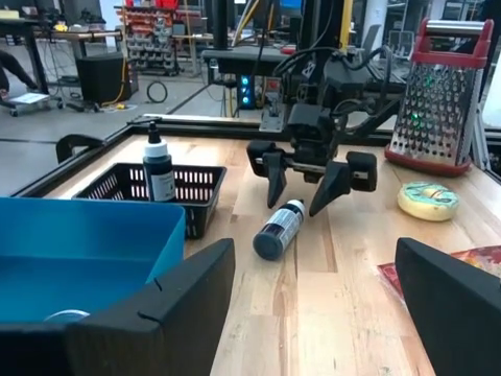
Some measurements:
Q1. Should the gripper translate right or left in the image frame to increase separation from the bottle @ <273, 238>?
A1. Right.

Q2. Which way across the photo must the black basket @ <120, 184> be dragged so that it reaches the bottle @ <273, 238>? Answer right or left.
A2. Right.

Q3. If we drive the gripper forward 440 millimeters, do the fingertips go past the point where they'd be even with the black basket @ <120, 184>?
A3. Yes.

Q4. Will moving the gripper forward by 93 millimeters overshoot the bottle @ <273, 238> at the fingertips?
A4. No.

